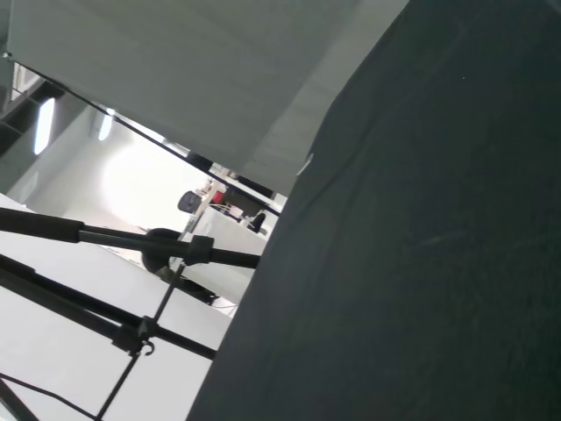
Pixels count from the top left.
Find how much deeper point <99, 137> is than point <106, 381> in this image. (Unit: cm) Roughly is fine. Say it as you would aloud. Five hundred twenty centimetres.
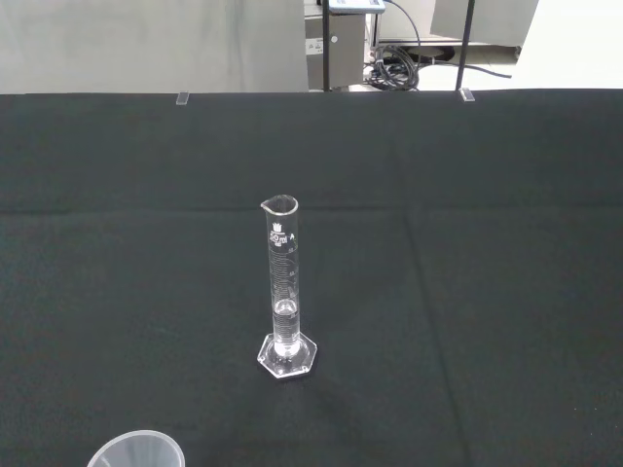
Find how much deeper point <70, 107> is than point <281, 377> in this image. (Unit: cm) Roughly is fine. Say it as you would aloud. Forty-one centimetres.
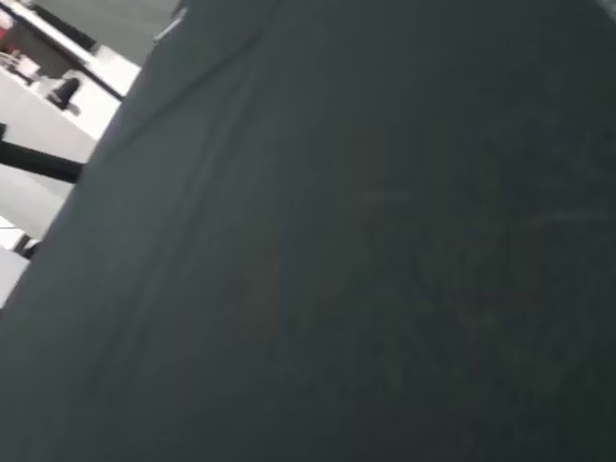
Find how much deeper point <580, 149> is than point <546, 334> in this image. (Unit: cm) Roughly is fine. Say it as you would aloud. Three centimetres.
